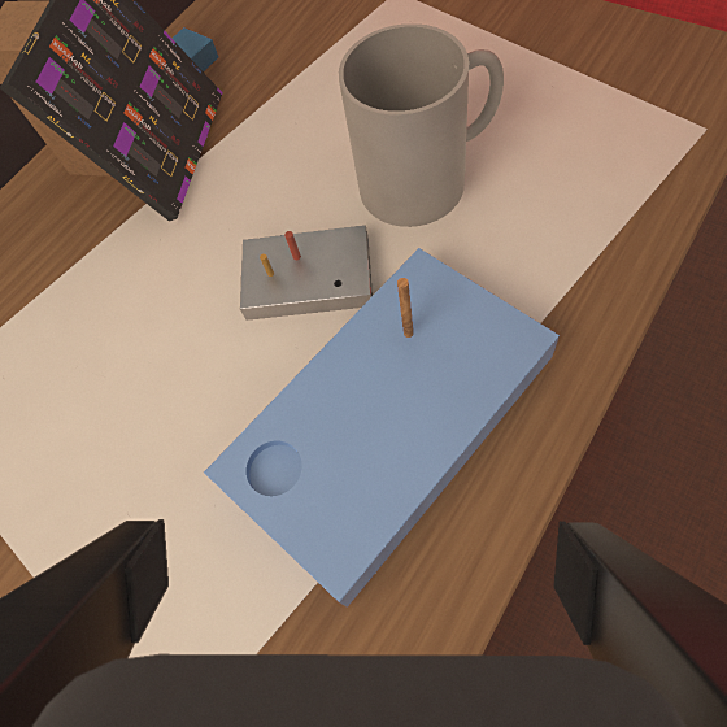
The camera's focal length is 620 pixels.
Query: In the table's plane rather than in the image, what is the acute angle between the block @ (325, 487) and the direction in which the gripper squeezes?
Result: 49°
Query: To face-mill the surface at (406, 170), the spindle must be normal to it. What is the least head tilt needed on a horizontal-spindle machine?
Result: 0°
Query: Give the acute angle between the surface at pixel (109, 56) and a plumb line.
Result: 26°
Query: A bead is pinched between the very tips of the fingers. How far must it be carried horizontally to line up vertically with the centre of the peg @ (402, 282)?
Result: 17cm
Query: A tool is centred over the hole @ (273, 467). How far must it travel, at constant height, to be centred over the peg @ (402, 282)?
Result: 12cm
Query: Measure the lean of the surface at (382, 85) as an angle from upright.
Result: 0°
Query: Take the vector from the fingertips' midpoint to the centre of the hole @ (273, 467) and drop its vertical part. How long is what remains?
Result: 12cm
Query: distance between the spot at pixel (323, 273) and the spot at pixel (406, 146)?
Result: 10cm
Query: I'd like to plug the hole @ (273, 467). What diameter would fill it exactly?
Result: 3cm
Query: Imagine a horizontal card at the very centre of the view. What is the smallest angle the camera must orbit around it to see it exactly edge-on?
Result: 63°
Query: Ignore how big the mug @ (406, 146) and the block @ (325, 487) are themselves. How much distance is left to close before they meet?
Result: 4cm
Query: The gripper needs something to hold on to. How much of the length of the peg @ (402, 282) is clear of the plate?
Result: 6cm
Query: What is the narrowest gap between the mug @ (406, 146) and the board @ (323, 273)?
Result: 2cm
